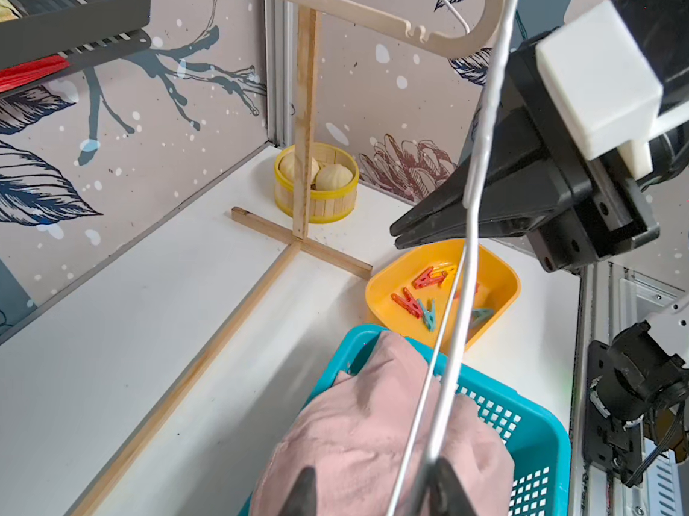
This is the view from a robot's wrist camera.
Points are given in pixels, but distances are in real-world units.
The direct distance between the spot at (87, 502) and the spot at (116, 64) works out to 0.530 metres.
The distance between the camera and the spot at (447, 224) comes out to 0.189 metres.
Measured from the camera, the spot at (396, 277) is 0.651 metres away.
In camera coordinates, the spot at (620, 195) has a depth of 0.167 metres.
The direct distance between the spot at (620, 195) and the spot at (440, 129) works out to 0.672 metres.
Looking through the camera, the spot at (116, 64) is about 0.607 metres away.
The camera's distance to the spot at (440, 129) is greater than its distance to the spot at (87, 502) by 0.369 metres.
